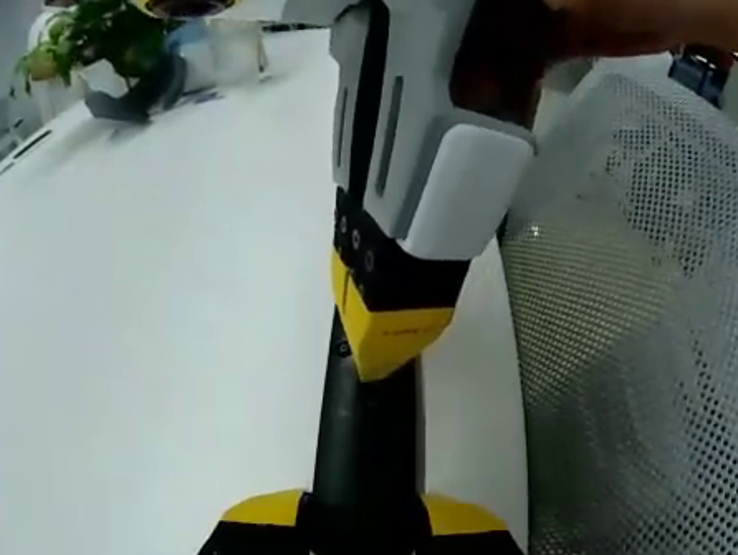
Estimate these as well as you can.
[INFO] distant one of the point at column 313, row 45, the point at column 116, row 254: The point at column 313, row 45
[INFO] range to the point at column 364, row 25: 0.078 meters
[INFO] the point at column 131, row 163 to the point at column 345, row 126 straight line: 0.343 meters
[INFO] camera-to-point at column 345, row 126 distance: 0.103 meters
